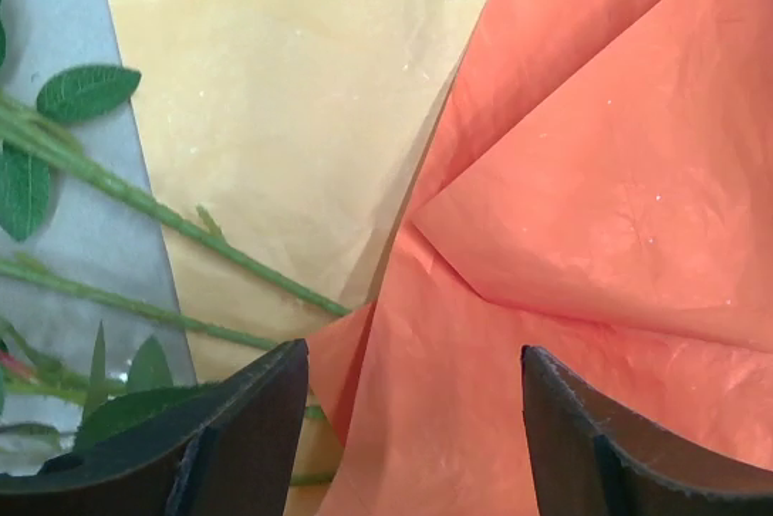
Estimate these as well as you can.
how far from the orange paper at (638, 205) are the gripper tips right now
12.3 cm
